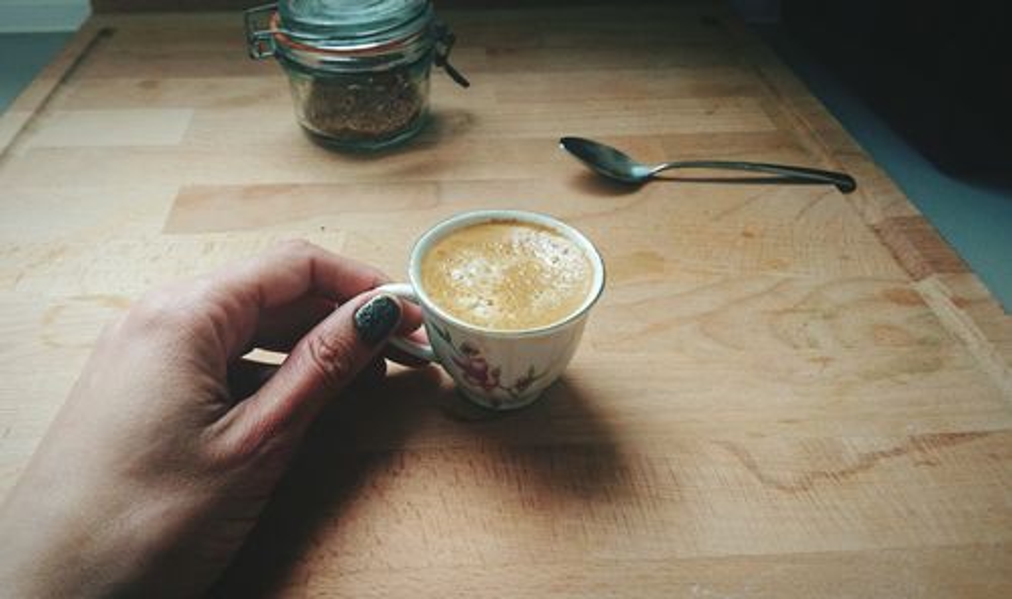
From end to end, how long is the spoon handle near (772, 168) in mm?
90

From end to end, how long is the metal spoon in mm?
136

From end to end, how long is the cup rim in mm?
67

